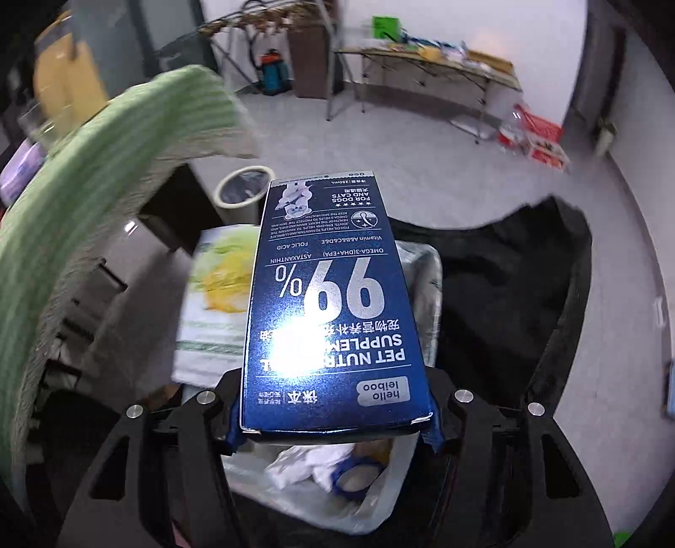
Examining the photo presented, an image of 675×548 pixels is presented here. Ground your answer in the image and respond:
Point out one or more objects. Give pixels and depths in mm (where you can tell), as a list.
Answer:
- trash bag [380,502]
- blue pet-supplement box [333,304]: 94 mm

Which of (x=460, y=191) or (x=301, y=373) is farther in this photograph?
(x=460, y=191)

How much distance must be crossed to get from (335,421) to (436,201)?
113.9cm

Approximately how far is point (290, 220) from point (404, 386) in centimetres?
9.2

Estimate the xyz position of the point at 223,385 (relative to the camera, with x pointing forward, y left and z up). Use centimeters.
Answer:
(8.0, 3.9, -3.7)

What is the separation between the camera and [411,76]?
4.760 feet

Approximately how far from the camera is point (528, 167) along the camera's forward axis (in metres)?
1.17

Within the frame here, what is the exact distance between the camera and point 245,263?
24.2 cm

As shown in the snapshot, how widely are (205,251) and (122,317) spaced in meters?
1.05

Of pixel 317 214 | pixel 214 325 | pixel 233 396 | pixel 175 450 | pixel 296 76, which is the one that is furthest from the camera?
pixel 296 76

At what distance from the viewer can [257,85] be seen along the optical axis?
2.03 m

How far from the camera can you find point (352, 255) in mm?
107

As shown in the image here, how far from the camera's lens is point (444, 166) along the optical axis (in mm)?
1176

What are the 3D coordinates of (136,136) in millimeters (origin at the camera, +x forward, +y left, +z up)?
(156, 180, 130)

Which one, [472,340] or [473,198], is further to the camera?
[473,198]

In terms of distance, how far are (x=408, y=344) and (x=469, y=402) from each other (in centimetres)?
2.9

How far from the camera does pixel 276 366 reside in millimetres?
80

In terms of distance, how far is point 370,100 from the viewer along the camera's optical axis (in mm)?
1671
